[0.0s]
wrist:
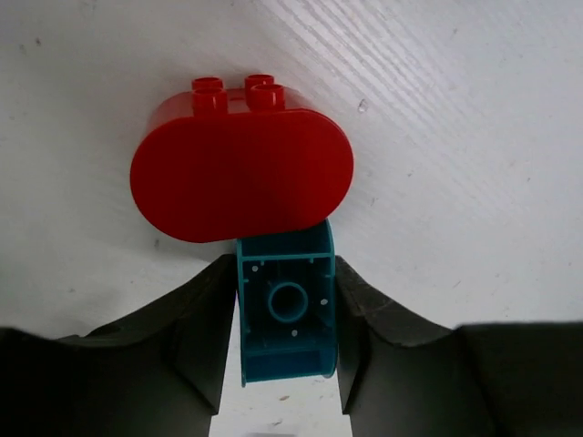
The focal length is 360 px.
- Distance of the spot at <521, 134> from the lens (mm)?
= 151
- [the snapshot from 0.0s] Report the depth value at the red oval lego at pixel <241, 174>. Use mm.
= 99
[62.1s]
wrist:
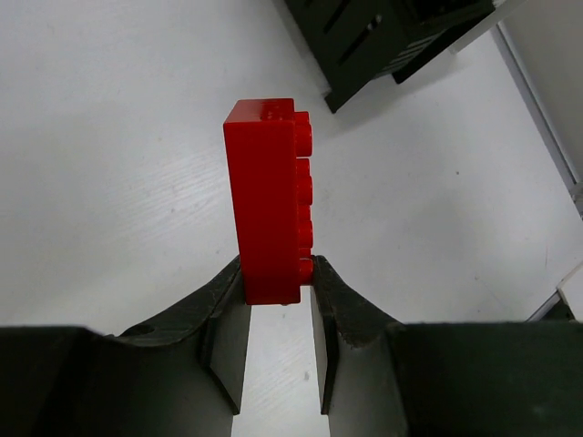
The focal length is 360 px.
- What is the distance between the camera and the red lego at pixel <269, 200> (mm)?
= 106
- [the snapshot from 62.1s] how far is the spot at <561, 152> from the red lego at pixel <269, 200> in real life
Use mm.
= 602
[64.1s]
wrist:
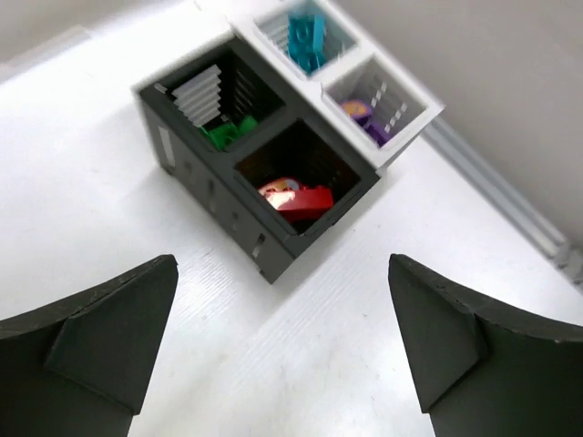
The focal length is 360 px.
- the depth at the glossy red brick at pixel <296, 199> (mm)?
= 341
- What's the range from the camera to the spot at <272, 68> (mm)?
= 318
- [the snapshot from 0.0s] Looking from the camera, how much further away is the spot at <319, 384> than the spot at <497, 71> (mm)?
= 80
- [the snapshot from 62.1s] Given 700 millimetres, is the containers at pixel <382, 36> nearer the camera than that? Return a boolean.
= true
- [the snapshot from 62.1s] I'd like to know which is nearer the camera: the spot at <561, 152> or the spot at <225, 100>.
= spot at <225, 100>
